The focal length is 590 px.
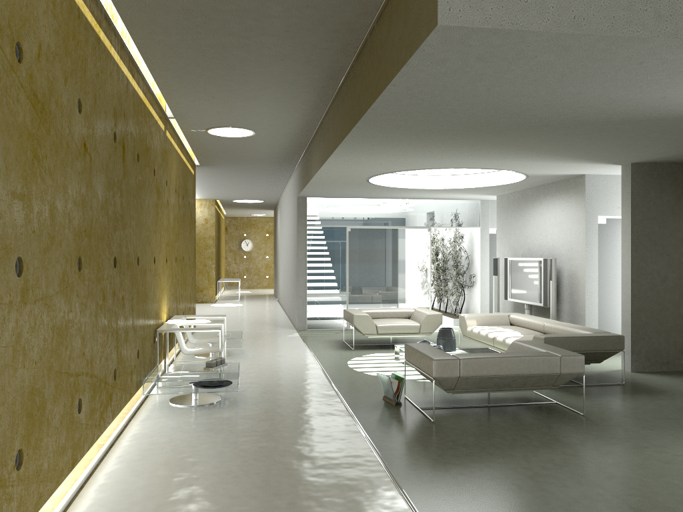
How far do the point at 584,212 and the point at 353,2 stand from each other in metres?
5.80

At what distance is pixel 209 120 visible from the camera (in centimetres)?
784

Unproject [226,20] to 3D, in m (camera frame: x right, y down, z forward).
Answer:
(-0.88, -1.80, 4.51)

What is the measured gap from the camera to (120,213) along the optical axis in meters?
4.93

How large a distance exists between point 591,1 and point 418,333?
6.86 m

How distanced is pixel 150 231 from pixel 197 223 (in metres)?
12.5

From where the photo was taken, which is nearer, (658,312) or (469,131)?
(469,131)

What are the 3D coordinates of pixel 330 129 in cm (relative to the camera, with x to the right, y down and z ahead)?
(-13, -152, 710)

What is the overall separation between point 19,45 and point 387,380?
4.40m

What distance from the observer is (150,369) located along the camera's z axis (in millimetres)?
6429

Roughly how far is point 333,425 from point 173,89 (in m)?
3.91

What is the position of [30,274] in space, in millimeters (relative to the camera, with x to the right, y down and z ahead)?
(-1524, 90, 2897)

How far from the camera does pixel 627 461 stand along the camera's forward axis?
14.2 ft

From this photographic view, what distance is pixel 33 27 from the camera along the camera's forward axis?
116 inches

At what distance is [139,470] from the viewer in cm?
414

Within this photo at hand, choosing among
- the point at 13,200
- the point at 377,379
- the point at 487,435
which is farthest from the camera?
the point at 377,379

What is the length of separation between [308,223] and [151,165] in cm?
570

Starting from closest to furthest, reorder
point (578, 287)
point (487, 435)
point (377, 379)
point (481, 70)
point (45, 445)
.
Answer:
point (45, 445), point (481, 70), point (487, 435), point (377, 379), point (578, 287)

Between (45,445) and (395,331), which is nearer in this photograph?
(45,445)

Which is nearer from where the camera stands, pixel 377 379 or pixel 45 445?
pixel 45 445

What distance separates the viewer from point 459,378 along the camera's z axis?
5360mm

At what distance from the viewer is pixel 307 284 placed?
1202 cm

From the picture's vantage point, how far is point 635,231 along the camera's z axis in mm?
7635
